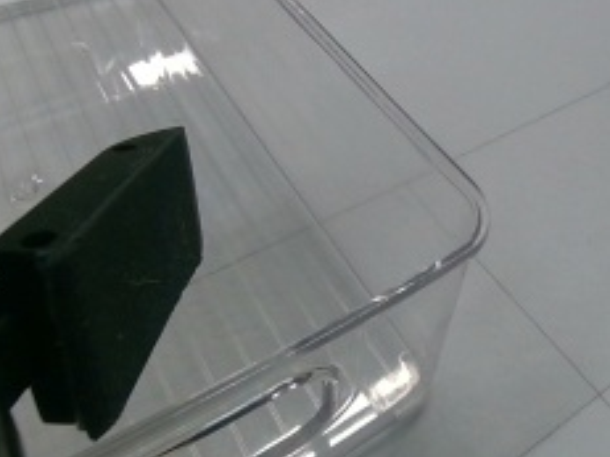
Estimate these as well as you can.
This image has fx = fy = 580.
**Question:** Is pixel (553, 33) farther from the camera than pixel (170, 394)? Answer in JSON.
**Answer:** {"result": true}

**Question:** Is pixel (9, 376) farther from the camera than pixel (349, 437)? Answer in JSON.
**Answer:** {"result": false}

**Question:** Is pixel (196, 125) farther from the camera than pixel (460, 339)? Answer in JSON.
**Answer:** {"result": true}

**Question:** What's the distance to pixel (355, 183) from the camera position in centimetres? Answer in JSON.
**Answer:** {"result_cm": 19.7}

